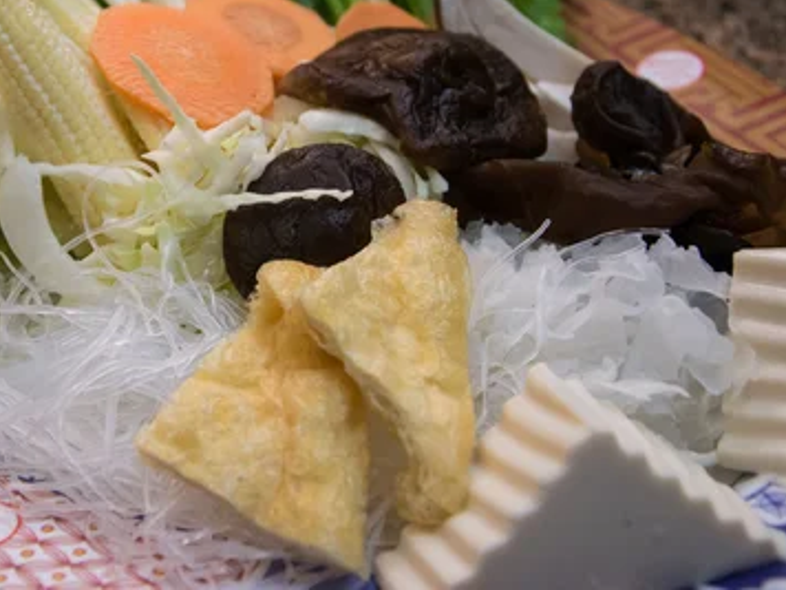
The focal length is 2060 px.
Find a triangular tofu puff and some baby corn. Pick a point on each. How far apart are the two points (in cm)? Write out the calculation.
Triangular tofu puff: pixel (409, 350), depth ≈ 36.6 cm
Baby corn: pixel (16, 47), depth ≈ 43.6 cm
Gap in the image plane ≈ 9.4 cm
Depth gap = 43.6 - 36.6 = 7.0 cm
Distance = sqrt(gap in the image plane^2 + depth gap^2) = sqrt(9.4^2 + 7.0^2) = 11.7 cm
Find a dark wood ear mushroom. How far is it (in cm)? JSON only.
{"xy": [648, 177], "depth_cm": 42.4}
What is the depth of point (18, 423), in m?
0.39
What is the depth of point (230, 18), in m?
0.48
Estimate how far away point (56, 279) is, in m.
0.43
